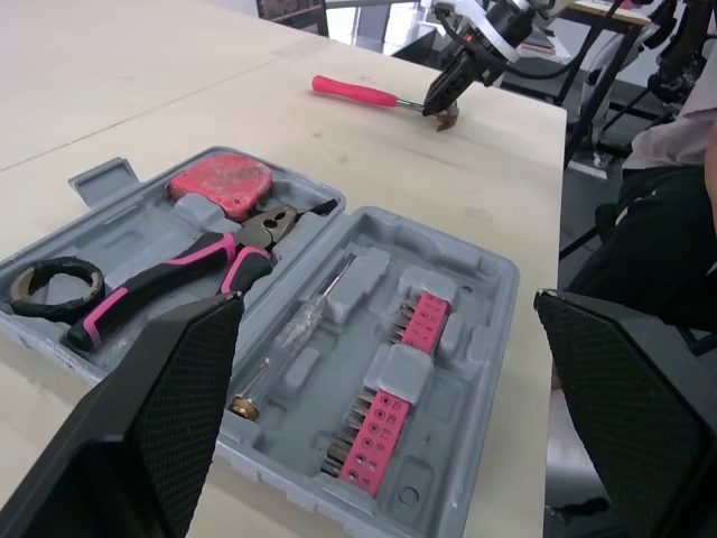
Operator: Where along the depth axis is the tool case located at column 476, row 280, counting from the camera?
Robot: Looks like 11.4 in.
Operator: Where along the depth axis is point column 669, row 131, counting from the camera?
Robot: Looks like 35.2 in.
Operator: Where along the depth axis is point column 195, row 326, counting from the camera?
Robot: Looks like 3.0 in.
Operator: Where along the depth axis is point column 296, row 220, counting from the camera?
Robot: Looks like 12.0 in.
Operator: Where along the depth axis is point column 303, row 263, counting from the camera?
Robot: Looks like 10.2 in.
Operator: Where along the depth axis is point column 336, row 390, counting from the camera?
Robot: Looks like 8.2 in.
